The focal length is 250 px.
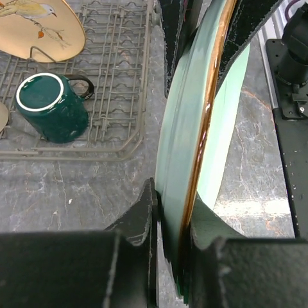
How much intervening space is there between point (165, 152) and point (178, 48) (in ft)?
0.152

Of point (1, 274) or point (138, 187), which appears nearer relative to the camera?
point (1, 274)

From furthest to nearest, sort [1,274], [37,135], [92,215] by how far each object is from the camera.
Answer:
[37,135] → [92,215] → [1,274]

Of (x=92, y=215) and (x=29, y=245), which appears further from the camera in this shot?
(x=92, y=215)

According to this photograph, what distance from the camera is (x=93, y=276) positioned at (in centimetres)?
3.2

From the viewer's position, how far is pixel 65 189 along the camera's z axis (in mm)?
420

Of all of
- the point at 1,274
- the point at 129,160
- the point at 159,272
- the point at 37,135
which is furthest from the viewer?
the point at 37,135

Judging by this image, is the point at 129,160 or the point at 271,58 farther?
the point at 271,58

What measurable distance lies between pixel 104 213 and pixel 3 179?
18.1 centimetres

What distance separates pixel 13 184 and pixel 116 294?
45.0 centimetres

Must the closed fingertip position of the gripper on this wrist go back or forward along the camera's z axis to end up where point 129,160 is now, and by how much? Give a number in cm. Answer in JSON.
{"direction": "forward", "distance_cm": 28.6}

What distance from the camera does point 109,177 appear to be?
1.393ft

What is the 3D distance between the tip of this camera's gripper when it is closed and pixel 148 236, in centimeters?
7.6

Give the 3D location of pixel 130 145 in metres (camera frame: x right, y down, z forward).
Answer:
(-0.040, -0.015, 0.446)

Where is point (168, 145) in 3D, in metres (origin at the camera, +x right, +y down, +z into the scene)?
(0.006, -0.004, 0.107)

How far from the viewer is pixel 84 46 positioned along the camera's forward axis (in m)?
0.494

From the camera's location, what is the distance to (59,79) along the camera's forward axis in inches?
15.41

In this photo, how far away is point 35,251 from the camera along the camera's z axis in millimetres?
35

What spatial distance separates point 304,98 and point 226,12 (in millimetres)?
448

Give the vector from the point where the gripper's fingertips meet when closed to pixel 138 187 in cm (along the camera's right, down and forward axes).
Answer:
(-3.7, 3.5, 26.6)

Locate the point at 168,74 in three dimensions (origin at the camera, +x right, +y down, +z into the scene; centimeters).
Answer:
(0.7, -4.0, 12.5)

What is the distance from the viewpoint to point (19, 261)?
34 mm

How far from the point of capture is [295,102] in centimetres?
44.7

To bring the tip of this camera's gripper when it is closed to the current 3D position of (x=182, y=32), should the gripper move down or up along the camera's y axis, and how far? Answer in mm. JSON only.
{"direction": "up", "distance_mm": 70}

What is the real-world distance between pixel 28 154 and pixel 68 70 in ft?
0.617

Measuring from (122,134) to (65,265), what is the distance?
0.427 meters

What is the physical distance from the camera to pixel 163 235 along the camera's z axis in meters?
0.097
